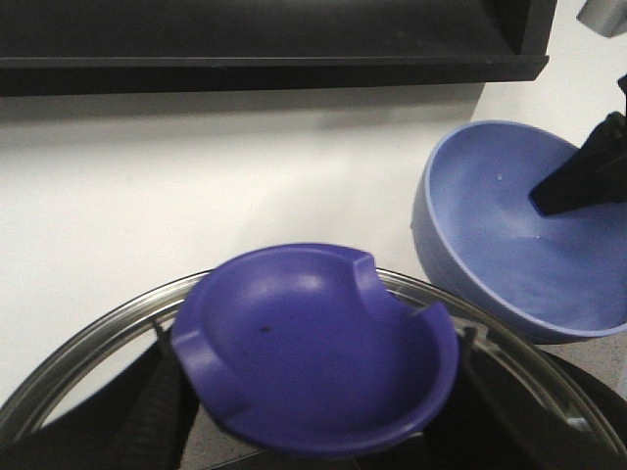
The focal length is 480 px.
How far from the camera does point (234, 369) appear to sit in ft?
0.37

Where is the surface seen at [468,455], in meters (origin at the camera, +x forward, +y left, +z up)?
(0.102, -0.032, -0.051)

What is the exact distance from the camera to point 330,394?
110 millimetres

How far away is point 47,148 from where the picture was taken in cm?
36.0

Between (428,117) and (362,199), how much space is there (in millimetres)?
108

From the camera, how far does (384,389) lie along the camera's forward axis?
0.358ft

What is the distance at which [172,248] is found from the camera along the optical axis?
428 mm

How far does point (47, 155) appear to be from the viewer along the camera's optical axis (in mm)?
362

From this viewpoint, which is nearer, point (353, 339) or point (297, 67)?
point (353, 339)

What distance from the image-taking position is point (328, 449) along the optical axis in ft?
0.29

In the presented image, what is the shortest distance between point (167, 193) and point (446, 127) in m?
0.29

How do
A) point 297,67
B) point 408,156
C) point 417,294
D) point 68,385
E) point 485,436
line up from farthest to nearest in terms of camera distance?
point 408,156, point 297,67, point 417,294, point 485,436, point 68,385

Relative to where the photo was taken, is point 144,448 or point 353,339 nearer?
point 144,448

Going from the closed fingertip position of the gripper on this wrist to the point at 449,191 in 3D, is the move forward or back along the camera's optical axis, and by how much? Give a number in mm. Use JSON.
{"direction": "forward", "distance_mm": 195}

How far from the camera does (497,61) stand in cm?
42.5

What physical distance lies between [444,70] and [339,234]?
0.19 metres

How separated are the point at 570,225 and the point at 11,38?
0.36 metres

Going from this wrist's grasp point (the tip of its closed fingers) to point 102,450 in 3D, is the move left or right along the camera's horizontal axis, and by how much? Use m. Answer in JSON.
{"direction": "left", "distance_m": 0.037}

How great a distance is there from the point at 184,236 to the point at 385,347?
0.34 m

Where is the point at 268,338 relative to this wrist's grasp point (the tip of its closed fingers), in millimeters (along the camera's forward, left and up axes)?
(6, 11, 2)

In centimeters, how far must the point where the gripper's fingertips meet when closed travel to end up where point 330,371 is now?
0.6

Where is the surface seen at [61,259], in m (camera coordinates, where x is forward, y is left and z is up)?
(0.391, 0.203, -0.036)

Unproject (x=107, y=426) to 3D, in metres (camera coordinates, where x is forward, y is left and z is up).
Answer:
(0.090, 0.038, -0.039)

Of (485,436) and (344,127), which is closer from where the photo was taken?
(485,436)

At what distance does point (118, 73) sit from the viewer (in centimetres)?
30.1

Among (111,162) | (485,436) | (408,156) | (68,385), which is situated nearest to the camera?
(68,385)

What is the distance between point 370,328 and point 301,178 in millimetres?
345
